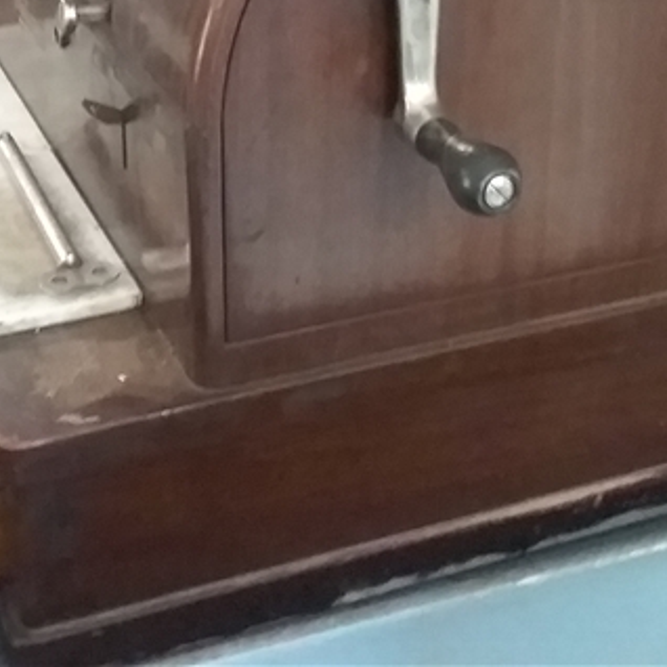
Q1. Checking: how far is the black handle grip located at (470,168) from pixel (540,487)? Round it. Spell it out.
A1. twenty-seven centimetres

Q2. Checking: how far is the wooden base of register located at (238,466) from pixel (485,114)? Round it. Spell it out.
A2. twenty-one centimetres

Q3. Quick one: depth of pixel (615,9)? Round it. Spell it out.
A3. one hundred seventeen centimetres

Q4. Is the wooden base of register more than 50 centimetres from where the picture was taken? Write 1 for yes and 0 for no.
A4. 1

Q5. Please tell me the depth of the black handle grip as seen from the camera. Round it. Spell it out.
A5. one hundred six centimetres

Q6. Distance of pixel (540,487) from the lens? Round it. Spell it out.
A6. one hundred twenty-six centimetres

